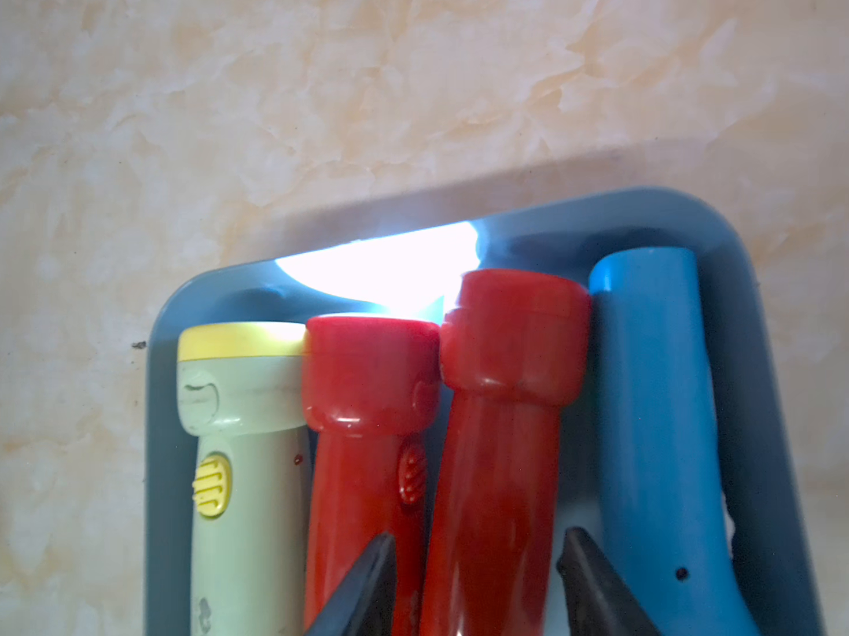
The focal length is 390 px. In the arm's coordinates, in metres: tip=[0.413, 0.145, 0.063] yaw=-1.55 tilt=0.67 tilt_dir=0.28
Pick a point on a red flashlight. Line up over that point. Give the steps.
Red flashlight: at (371, 359)
Going straight down, the gripper lands at: (487, 546)
Offset right in the picture ≈ -0.034 m
Offset up in the picture ≈ 0.047 m
Picture right, in the arm's axes = (cos(yaw), sin(yaw)) = (cos(-1.55), sin(-1.55)) = (0.021, -1.000)
Picture up, in the arm's axes = (-sin(yaw), cos(yaw)) = (1.000, 0.021)
Move = offset right × picture right + offset up × picture up = -0.034 × (0.021, -1.000) + 0.047 × (1.000, 0.021) = (0.046, 0.035) m
Target = tip + move = (0.413, 0.145) + (0.046, 0.035) = (0.459, 0.180) m
Distance to move = √(0.046² + 0.035²) = 0.058 m
Lined up to begin with (within 0.02 m)? 0.058 ≥ 0.02, so no
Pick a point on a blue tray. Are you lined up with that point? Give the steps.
Blue tray: at (557, 237)
Going straight down, the gripper lands at: (487, 546)
Offset right in the picture ≈ 0.020 m
Offset up in the picture ≈ 0.083 m
Picture right, in the arm's axes = (cos(yaw), sin(yaw)) = (cos(-1.55), sin(-1.55)) = (0.021, -1.000)
Picture up, in the arm's axes = (-sin(yaw), cos(yaw)) = (1.000, 0.021)
Move = offset right × picture right + offset up × picture up = 0.020 × (0.021, -1.000) + 0.083 × (1.000, 0.021) = (0.083, -0.018) m
Target = tip + move = (0.413, 0.145) + (0.083, -0.018) = (0.496, 0.127) m
Distance to move = √(0.083² + (-0.018)²) = 0.085 m
Lined up (within 0.02 m)? 0.085 ≥ 0.02, so no
